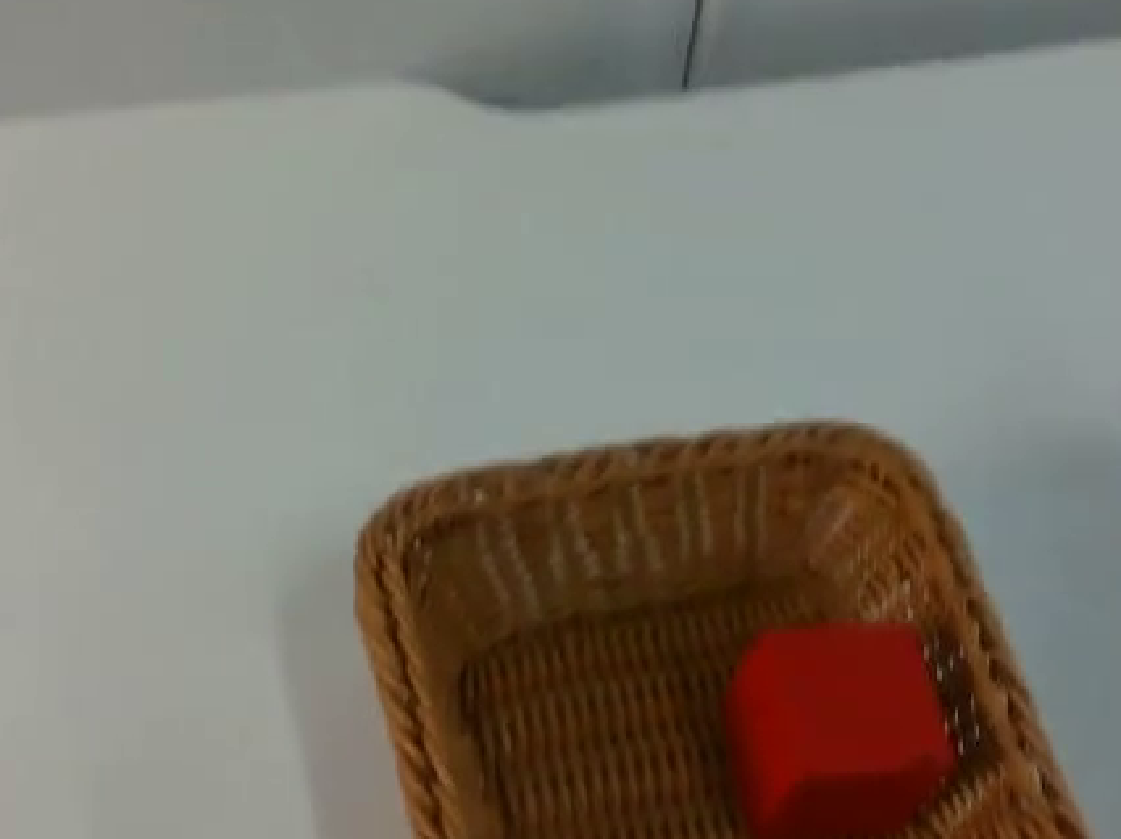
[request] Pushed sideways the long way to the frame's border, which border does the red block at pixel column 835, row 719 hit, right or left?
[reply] Left.
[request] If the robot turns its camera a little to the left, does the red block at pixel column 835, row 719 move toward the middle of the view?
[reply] No.
